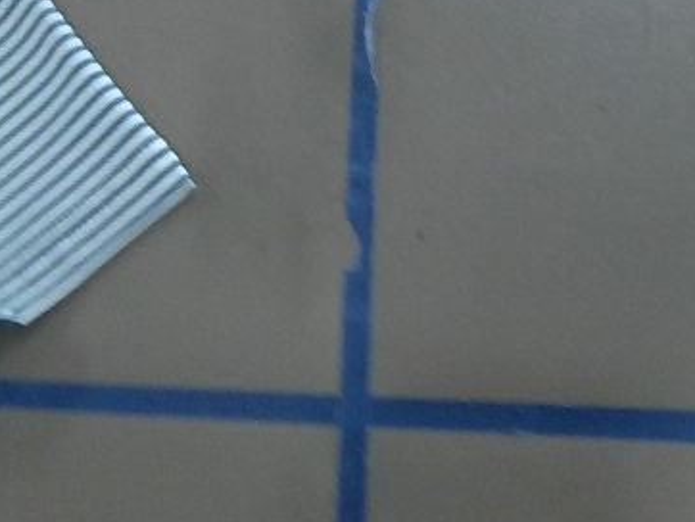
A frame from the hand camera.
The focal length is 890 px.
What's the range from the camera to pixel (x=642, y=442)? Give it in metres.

0.277

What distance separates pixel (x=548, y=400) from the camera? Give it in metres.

0.285

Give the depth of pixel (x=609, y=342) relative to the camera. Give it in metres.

0.281

